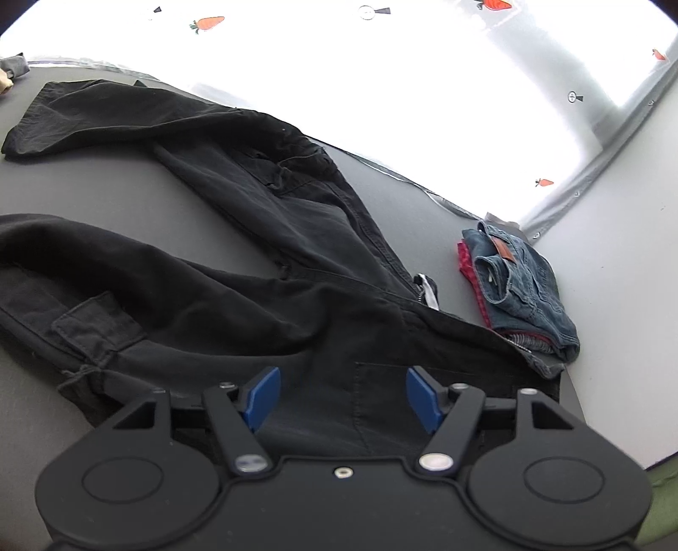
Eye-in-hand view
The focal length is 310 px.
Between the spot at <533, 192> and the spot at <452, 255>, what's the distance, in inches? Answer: Roughly 14.8 inches
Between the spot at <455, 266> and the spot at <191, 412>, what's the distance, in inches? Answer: Roughly 22.0 inches
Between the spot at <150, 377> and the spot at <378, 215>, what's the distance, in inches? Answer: Roughly 17.6 inches
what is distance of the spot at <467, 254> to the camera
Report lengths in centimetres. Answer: Roughly 56.9 centimetres
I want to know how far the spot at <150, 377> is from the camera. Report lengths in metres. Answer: Roughly 0.153 metres
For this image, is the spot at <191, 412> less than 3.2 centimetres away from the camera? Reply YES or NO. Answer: NO
